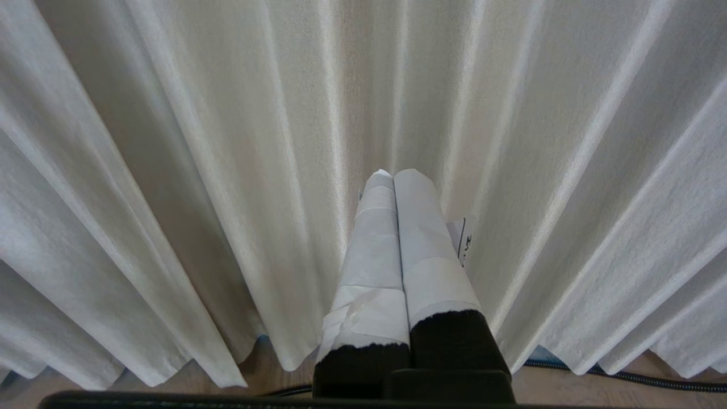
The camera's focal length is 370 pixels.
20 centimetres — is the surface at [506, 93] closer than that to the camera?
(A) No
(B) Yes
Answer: A
